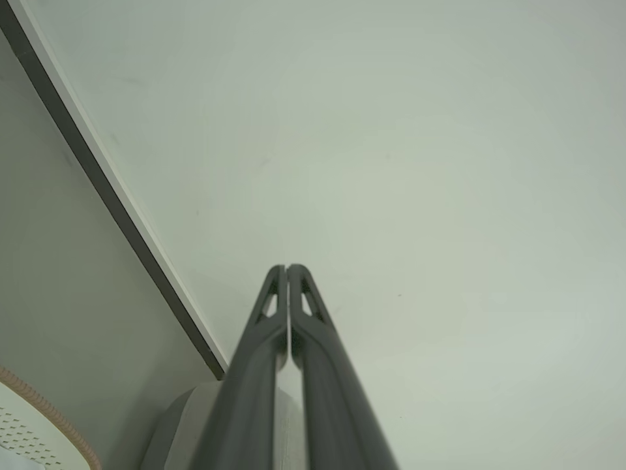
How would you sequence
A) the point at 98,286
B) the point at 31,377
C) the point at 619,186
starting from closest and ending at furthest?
1. the point at 31,377
2. the point at 98,286
3. the point at 619,186

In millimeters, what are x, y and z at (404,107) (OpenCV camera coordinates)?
(163, -228, 595)

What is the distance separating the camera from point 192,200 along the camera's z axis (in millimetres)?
677

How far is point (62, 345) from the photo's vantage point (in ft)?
1.61

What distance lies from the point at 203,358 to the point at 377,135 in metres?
0.79

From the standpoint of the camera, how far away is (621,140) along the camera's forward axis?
24.71 inches

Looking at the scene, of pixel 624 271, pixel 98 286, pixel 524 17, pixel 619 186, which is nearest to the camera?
pixel 524 17

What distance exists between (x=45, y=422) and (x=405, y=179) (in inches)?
26.99

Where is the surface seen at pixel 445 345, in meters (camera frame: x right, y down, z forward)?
(0.362, 0.305, 0.895)

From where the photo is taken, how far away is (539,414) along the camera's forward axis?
3.457 feet

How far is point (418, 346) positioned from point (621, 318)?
1.665ft

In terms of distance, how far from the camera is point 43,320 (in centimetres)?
47.0

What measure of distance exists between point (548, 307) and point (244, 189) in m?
0.80

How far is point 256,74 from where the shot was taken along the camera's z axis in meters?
0.56

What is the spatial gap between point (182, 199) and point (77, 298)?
11.19 inches

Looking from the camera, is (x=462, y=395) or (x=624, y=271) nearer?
(x=624, y=271)

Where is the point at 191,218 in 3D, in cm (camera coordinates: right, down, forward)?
(-27.5, -3.9, 69.9)

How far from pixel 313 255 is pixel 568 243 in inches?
22.13

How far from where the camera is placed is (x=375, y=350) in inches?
35.68

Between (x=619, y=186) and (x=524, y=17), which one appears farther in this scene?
(x=619, y=186)

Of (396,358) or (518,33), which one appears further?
(396,358)

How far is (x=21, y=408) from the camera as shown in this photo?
0.987 ft

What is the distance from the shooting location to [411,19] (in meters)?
0.53
